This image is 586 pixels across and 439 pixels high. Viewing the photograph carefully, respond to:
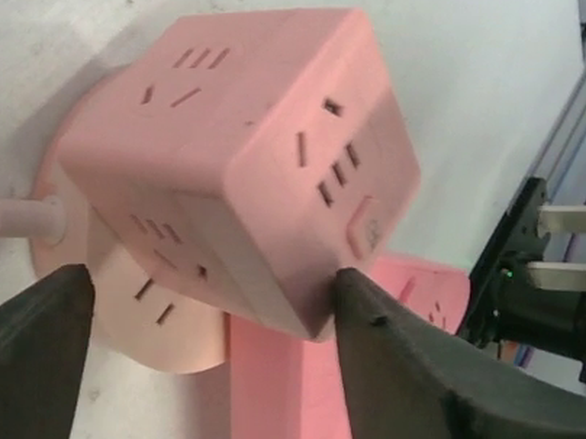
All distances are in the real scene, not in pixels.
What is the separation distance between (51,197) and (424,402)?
0.135 m

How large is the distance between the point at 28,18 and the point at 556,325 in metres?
0.378

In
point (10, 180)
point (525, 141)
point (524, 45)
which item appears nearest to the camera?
point (10, 180)

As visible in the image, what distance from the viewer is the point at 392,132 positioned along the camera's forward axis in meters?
0.157

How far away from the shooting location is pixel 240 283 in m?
0.145

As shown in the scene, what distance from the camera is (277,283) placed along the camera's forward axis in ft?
0.435

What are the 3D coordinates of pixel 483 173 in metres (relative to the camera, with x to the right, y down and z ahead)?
(0.128, -0.032, 0.438)

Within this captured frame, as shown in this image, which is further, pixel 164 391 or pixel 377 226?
pixel 164 391

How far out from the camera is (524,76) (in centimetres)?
46.4

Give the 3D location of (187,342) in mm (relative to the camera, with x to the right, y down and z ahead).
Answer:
(-34, 39, 200)

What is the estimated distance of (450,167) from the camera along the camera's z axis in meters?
0.396

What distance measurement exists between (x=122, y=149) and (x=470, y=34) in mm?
308

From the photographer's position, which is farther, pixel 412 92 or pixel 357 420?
pixel 412 92

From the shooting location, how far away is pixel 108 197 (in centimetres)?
15.0

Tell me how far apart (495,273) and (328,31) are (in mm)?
358

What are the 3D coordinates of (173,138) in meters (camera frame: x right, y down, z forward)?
(-0.025, -0.017, 0.127)

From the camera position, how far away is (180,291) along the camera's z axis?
178 millimetres

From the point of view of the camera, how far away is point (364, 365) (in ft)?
0.378

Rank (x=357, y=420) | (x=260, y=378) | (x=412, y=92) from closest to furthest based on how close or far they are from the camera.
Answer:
(x=357, y=420), (x=260, y=378), (x=412, y=92)

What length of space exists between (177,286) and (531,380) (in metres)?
0.110

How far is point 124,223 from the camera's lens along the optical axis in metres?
0.159

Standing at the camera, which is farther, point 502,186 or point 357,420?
point 502,186

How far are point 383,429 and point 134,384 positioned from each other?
0.144 m
